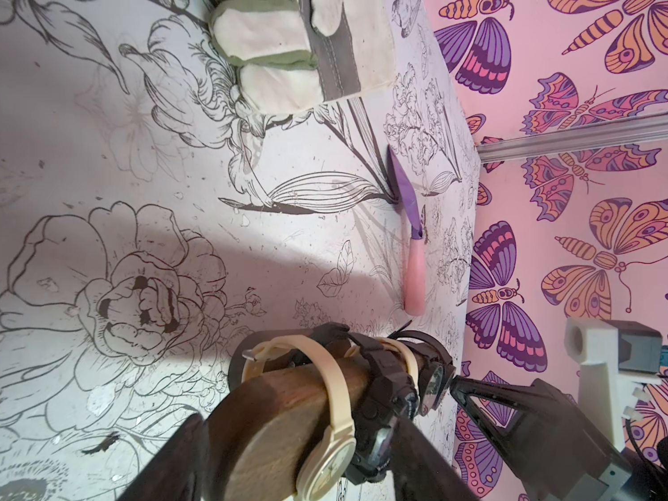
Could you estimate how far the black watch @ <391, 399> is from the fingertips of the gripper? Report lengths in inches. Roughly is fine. 3 in
